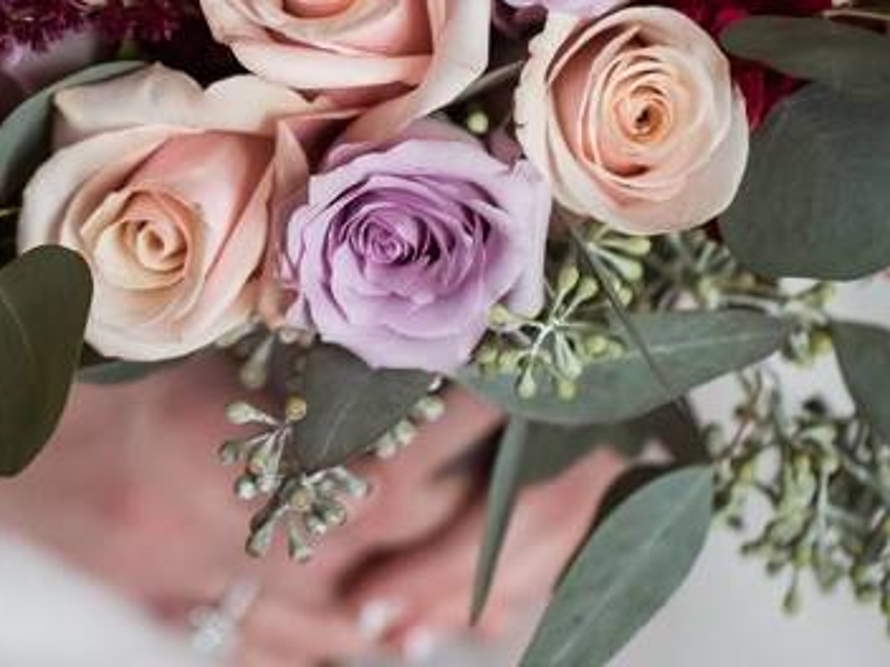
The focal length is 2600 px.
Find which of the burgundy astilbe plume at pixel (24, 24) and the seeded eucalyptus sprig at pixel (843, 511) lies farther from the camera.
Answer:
the seeded eucalyptus sprig
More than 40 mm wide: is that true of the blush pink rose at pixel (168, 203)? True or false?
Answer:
true
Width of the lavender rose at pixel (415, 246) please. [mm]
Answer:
61 mm
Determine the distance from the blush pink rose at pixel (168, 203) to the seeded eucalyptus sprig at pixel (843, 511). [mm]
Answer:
213 mm
